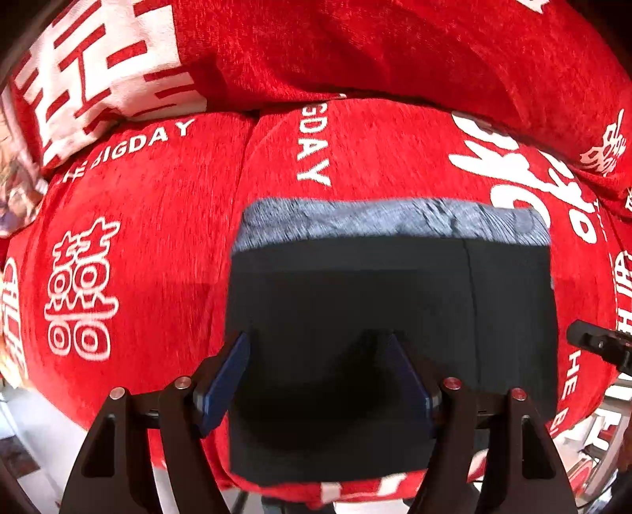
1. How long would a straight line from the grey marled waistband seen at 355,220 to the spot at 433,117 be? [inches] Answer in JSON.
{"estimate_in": 9.3}
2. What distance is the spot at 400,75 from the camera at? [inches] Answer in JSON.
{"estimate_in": 8.3}
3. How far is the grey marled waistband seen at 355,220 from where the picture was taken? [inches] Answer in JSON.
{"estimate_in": 5.7}
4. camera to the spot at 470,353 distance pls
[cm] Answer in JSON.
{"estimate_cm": 12.5}
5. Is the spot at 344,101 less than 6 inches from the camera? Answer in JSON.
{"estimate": false}
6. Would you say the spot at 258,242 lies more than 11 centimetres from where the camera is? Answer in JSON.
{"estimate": true}
